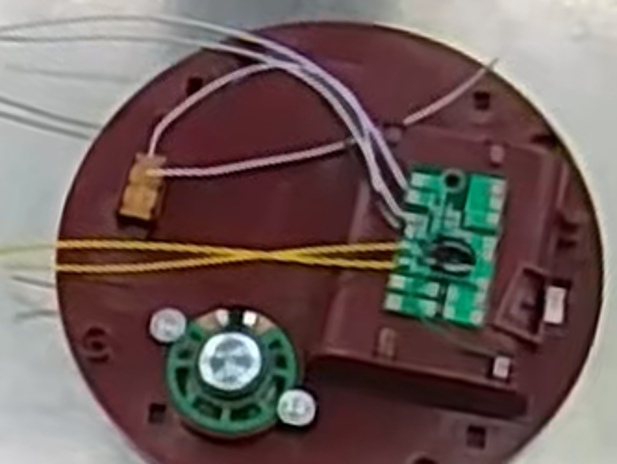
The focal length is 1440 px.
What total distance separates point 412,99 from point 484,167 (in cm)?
2.8

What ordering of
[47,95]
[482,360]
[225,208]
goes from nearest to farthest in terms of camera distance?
[482,360] → [225,208] → [47,95]

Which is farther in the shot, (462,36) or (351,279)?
(462,36)

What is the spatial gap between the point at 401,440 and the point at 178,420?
0.048m

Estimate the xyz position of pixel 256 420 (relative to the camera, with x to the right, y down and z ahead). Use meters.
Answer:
(-0.011, 0.040, 0.310)

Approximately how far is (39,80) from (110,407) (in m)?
0.096

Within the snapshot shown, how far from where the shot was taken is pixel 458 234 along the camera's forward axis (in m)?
0.315

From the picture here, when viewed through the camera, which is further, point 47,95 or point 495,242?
point 47,95

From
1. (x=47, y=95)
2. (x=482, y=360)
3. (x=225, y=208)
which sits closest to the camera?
(x=482, y=360)

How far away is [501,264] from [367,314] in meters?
0.031

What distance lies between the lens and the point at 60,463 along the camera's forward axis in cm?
31.6

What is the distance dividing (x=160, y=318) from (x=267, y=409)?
0.031m

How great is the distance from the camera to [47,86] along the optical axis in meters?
0.369

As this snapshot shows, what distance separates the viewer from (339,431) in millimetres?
313

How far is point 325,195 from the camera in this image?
0.337 m

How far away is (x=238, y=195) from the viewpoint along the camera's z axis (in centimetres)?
33.6

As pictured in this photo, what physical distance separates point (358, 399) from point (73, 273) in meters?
0.071

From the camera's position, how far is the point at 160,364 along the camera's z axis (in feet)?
1.040

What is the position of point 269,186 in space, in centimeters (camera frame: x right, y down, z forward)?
(-0.9, -1.1, 33.6)

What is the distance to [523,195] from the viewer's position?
322 mm

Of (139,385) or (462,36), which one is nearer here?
(139,385)

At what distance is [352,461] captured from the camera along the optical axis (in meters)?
0.312

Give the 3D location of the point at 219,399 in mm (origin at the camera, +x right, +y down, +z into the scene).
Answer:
(-19, 36, 311)
